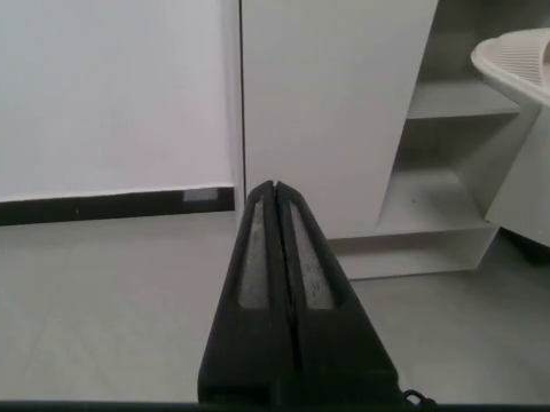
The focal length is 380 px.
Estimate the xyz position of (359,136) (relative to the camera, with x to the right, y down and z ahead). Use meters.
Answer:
(0.111, -0.094, 0.519)

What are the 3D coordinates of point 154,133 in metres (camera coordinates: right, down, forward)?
(-0.238, -0.142, 0.709)

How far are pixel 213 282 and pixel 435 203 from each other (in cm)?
43.8

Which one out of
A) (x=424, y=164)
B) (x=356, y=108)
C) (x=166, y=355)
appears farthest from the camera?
(x=424, y=164)

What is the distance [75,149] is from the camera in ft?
2.294

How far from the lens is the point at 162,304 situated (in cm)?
66.0

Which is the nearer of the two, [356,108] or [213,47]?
[356,108]

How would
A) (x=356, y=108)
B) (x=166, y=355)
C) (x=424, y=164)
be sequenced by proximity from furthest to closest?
(x=424, y=164) > (x=166, y=355) > (x=356, y=108)

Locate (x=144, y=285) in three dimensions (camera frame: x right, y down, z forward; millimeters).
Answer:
(-248, 150, 684)

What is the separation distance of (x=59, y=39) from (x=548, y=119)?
746 mm

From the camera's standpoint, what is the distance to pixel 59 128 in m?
0.672

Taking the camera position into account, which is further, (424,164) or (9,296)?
(424,164)

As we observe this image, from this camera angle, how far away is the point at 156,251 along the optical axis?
742 millimetres

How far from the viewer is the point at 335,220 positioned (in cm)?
61.0

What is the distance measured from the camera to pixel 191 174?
0.777 meters

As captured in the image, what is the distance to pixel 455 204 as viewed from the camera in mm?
708

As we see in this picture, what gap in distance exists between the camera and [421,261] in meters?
0.769

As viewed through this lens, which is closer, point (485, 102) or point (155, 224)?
point (485, 102)

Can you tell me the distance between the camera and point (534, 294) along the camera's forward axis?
744 mm

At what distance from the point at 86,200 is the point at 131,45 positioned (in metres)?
0.339

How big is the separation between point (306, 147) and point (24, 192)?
608mm

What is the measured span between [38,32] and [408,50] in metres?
0.566

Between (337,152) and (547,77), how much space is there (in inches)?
9.62
